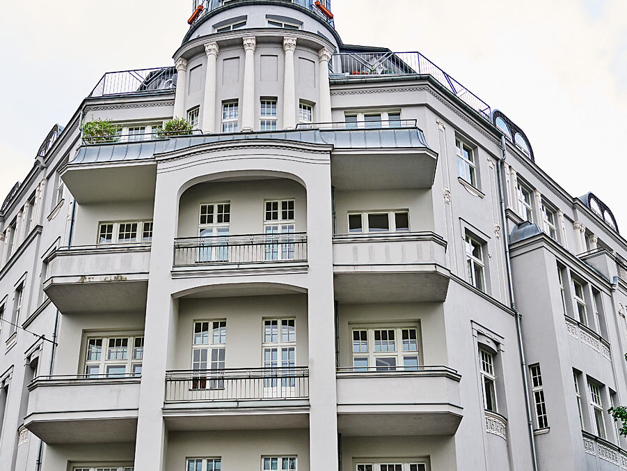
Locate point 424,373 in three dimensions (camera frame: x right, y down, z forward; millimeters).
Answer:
(2601, 3242, 20489)

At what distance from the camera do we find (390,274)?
71.4 ft

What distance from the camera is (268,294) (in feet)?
73.3

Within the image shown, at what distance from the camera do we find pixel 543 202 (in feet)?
106

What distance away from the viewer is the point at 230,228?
77.7 feet

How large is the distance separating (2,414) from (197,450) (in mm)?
10057

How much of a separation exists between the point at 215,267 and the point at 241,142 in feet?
11.9

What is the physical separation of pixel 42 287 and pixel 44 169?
6325 mm

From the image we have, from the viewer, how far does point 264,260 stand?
2204 centimetres

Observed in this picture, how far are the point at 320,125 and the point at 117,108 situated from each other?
7.04 metres

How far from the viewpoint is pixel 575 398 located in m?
25.4

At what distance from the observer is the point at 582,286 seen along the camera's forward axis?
29239mm

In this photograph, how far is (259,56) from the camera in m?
27.3

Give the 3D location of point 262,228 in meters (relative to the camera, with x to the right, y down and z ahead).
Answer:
(-1.42, -0.18, 23.58)

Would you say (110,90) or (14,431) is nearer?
(14,431)

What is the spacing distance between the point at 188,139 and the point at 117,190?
2.62m

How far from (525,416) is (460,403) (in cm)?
471

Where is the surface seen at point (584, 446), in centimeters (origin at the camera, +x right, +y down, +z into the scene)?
(762, 593, 2471)

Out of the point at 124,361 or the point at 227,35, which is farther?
the point at 227,35

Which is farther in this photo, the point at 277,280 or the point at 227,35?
the point at 227,35

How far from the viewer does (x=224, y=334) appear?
22407 millimetres
